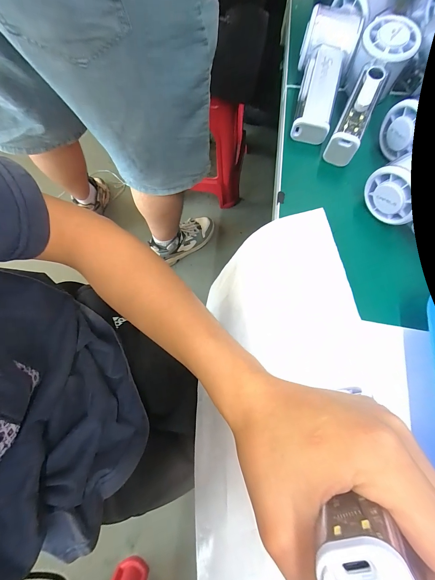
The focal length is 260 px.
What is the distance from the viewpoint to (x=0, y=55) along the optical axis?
39.5cm

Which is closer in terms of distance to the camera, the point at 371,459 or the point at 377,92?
the point at 371,459

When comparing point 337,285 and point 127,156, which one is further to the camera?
point 127,156

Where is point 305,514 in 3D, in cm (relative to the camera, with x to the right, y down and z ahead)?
(3.7, 9.4, 11.0)

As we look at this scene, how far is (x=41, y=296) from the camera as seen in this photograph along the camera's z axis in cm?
27.3

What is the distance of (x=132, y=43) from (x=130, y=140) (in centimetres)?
14.6

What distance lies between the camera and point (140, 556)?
783mm

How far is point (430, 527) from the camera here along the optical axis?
0.304 feet

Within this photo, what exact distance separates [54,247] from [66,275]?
0.203 meters

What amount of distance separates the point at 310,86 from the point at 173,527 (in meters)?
1.129

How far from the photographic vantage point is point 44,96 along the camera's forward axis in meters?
0.483

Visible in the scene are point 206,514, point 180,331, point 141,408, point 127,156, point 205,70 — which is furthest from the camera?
point 127,156

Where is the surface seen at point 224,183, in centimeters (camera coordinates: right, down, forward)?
(2.8, -41.0, 100.9)

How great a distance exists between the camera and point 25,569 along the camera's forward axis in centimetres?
23.2

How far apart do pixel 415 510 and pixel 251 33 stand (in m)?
0.849

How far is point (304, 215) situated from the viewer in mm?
278

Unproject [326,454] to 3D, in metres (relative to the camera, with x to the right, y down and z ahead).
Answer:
(0.047, 0.072, 0.114)

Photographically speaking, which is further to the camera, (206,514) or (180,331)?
(206,514)

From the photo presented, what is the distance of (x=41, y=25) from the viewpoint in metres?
0.276

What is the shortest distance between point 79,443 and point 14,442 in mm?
60

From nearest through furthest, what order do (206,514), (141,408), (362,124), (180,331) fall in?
(180,331) < (206,514) < (362,124) < (141,408)

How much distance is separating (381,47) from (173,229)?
0.591m

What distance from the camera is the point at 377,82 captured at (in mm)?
271
